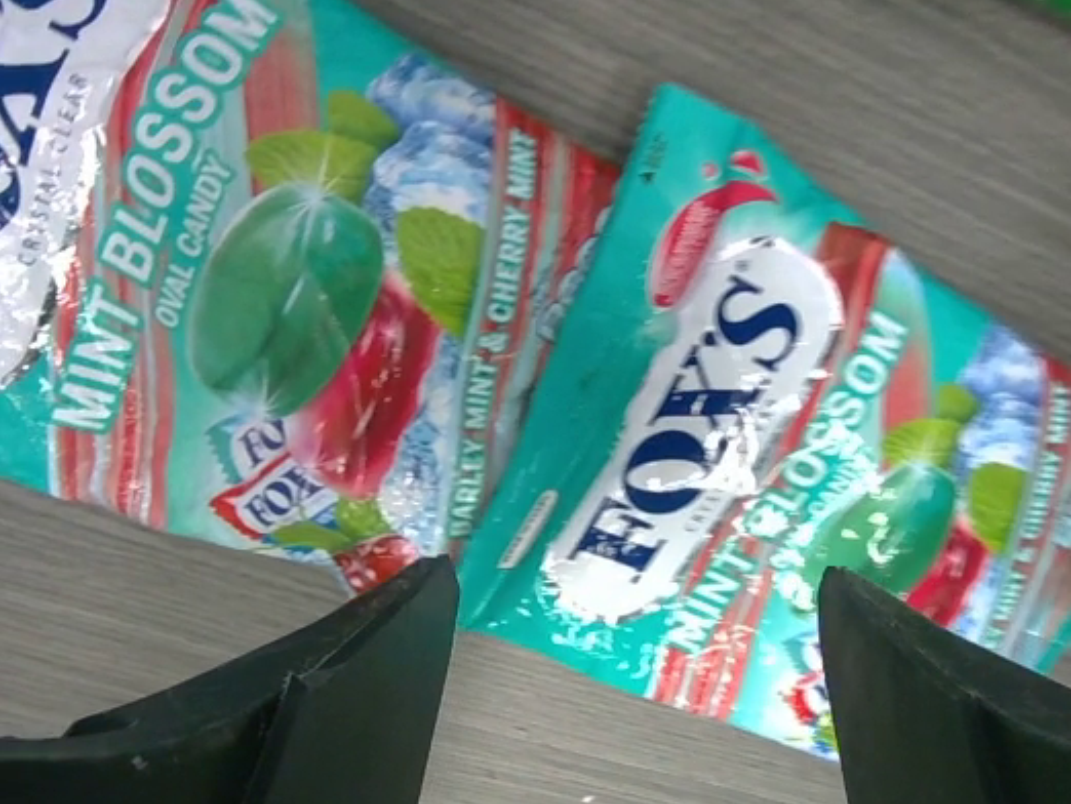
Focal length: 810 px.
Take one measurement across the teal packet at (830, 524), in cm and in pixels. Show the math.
Real size ≈ 12.6 cm
Edges: (746, 728), (933, 277)
Apparent size = √((933 - 746)² + (728 - 277)²) = 488 px
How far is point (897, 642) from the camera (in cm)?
10.3
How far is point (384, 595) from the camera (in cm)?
12.3
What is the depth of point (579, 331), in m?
0.17
